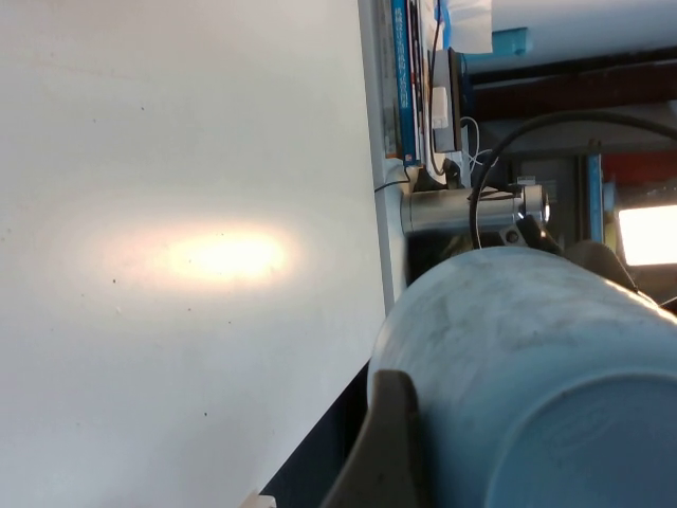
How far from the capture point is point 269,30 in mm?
624

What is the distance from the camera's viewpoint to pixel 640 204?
119.1 cm

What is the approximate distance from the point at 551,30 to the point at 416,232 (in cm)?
91.6

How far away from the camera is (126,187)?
41.2 cm

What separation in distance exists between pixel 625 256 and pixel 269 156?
2.693 feet

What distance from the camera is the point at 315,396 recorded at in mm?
675

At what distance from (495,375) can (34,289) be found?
298mm

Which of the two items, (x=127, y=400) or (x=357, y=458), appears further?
(x=127, y=400)

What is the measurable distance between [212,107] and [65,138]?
0.536 ft

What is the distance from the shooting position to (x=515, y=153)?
210.4 centimetres

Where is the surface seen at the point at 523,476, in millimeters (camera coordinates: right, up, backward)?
(29, -33, -99)

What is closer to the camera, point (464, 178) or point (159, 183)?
point (159, 183)

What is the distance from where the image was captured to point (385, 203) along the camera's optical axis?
37.08 inches

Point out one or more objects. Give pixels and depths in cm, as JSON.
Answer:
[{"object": "cup", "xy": [550, 372], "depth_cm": 10.5}]

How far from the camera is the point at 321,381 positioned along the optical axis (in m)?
0.691

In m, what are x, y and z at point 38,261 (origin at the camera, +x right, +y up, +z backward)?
(-0.159, 0.000, -0.346)

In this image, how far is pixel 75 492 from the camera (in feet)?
1.171

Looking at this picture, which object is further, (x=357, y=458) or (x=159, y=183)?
(x=159, y=183)
